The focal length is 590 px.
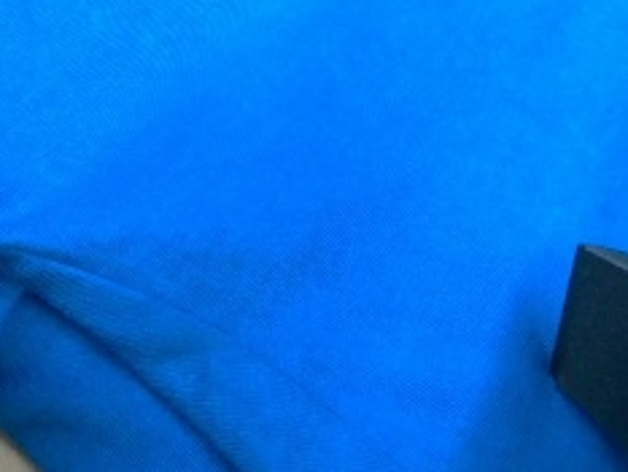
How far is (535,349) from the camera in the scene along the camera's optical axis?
0.098 meters

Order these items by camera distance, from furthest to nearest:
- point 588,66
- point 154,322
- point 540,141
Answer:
point 588,66 > point 540,141 > point 154,322

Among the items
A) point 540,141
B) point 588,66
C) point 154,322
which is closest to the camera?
point 154,322

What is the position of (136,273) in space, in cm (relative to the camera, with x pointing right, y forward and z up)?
(-2.7, 8.4, -0.6)

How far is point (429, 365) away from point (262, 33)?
6.3cm

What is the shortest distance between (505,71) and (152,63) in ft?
0.215

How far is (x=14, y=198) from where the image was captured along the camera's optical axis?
84mm

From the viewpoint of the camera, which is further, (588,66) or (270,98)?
(588,66)

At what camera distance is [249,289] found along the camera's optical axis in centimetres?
8.9

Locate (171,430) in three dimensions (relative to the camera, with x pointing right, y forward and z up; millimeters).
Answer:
(-20, 82, -28)

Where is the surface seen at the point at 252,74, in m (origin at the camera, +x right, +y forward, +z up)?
(-0.011, 0.102, 0.028)

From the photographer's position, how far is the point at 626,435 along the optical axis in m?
0.086

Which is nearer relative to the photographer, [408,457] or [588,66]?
[408,457]

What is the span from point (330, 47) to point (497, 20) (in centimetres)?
3.8

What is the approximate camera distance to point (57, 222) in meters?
0.084

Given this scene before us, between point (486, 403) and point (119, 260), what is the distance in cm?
5.9

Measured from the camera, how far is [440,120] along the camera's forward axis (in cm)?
10.8

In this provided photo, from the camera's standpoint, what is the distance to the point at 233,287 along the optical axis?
0.089 m

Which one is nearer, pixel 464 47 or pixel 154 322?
pixel 154 322

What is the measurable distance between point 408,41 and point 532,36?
0.116 feet

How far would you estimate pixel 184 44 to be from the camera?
10.1 centimetres

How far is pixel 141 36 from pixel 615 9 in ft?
0.347

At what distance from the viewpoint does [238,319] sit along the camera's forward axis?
0.088m
